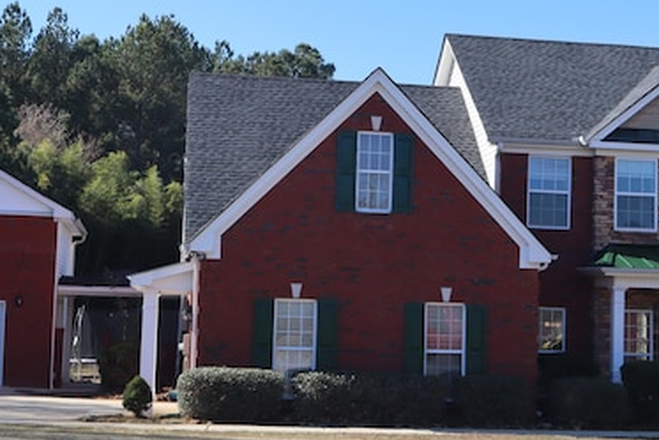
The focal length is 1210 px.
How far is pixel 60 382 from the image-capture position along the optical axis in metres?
32.1

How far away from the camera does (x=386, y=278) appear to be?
24.3 m

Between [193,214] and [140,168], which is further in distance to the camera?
[140,168]

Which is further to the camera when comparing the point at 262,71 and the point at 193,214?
the point at 262,71

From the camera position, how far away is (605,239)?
27470 mm

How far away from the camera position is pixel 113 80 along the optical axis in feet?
209

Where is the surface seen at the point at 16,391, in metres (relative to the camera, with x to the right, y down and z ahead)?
(-7.36, 4.04, 29.06)

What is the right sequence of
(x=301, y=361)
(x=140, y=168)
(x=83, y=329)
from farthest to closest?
(x=140, y=168) → (x=83, y=329) → (x=301, y=361)

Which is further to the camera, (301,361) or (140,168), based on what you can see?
(140,168)

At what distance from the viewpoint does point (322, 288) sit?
79.2ft

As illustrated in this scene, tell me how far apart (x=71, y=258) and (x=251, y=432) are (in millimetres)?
15501

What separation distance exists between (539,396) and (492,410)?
6.95 feet

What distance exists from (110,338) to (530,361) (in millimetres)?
16556

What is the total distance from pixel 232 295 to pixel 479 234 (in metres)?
5.16

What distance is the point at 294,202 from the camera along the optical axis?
2416 cm

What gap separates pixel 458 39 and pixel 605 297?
8358 mm

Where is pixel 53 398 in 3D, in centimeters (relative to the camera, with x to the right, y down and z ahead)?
(-611, 396, 2732)

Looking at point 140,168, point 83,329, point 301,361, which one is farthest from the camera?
point 140,168

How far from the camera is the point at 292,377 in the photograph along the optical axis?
77.7ft

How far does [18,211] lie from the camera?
30.5 metres

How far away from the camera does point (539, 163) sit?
2765cm

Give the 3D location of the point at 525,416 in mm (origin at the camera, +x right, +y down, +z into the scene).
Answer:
(3865, 3864, 23758)

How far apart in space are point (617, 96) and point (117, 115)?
3816cm
